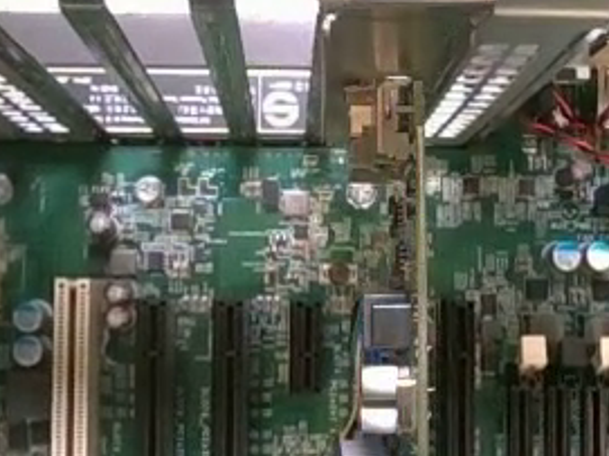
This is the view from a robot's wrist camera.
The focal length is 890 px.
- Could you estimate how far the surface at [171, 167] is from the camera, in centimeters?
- ~24.8 centimeters
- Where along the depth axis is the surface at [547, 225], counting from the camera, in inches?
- ~9.8 inches
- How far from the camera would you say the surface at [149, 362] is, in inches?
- ~9.4 inches
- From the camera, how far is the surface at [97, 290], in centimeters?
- ~23.6 centimeters
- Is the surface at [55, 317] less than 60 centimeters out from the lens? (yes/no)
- yes
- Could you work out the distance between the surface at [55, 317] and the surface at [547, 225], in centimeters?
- ~13.9 centimeters
